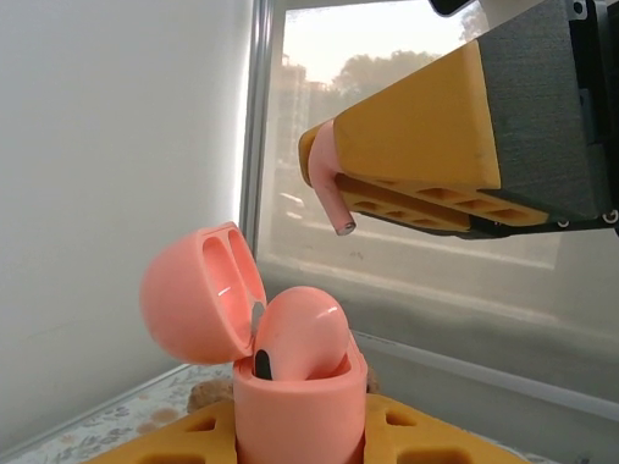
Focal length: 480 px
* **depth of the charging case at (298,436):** 67 millimetres
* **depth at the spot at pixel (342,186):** 147 millimetres
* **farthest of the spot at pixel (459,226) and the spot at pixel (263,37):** the spot at pixel (263,37)
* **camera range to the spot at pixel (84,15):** 638 millimetres
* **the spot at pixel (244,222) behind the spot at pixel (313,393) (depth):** 900 millimetres
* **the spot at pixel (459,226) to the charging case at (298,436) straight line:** 115 millimetres
